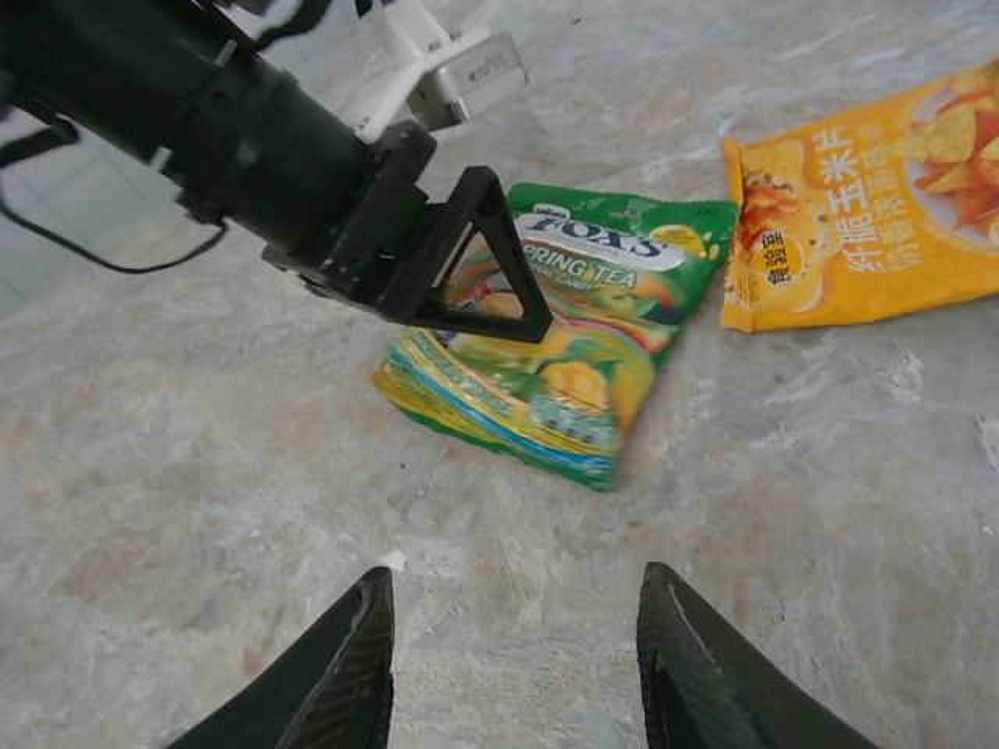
- Splitting the image with a vertical line between the orange packet at (868, 203) and the green packet at (622, 264), is the orange packet at (868, 203) in the left or right part?
- right
- Viewing this image upside down (turned, not mirrored), which side of the green packet at (622, 264) is the orange packet at (868, 203) on, left or right?
- left
